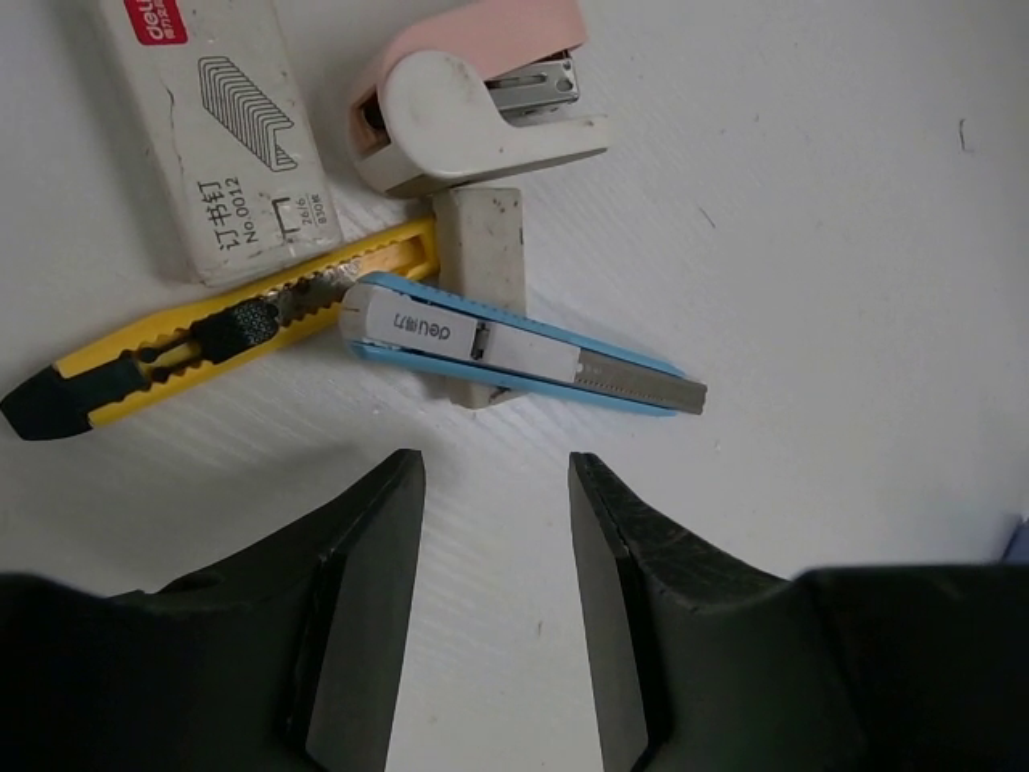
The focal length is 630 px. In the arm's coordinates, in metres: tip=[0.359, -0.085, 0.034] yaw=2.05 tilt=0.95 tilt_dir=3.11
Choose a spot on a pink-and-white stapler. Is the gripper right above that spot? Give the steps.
Pink-and-white stapler: pixel (444, 103)
Going straight down, the gripper lands at: (445, 447)
Offset right in the image: about -0.014 m
Offset up in the image: about 0.079 m
Image right, in the arm's axes = (cos(yaw), sin(yaw)) = (cos(2.05), sin(2.05)) = (-0.461, 0.887)
Image up, in the arm's axes = (-sin(yaw), cos(yaw)) = (-0.887, -0.461)
Move = offset right * image right + offset up * image up = -0.014 * (-0.461, 0.887) + 0.079 * (-0.887, -0.461) = (-0.064, -0.049) m
Target = tip + move = (0.359, -0.085) + (-0.064, -0.049) = (0.295, -0.134) m
Distance to move = sqrt((-0.064)^2 + (-0.049)^2) = 0.081 m
Lined up (within 0.02 m)? 0.081 >= 0.02, so no
